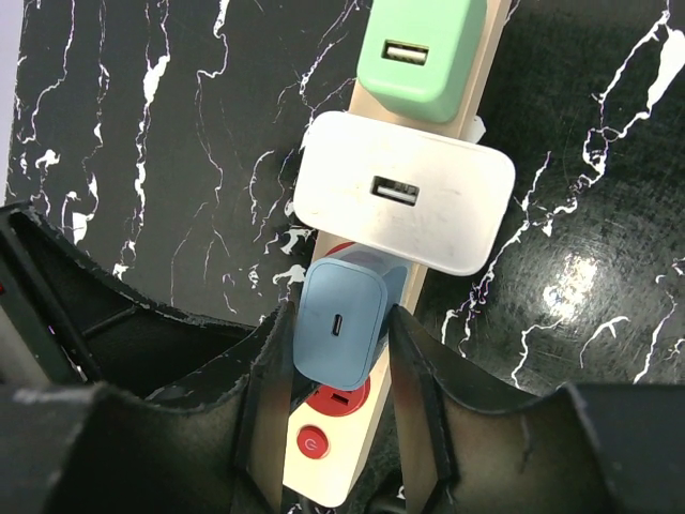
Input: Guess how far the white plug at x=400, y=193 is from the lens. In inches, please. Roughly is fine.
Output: 4 in.
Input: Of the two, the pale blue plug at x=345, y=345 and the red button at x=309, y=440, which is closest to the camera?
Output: The pale blue plug.
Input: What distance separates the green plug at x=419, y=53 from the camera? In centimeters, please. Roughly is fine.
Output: 11 cm.
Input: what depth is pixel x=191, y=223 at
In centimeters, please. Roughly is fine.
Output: 24 cm.
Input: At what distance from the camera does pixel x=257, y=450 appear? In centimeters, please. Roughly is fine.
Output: 8 cm.
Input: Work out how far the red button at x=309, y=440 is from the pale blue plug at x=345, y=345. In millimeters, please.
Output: 85 mm.
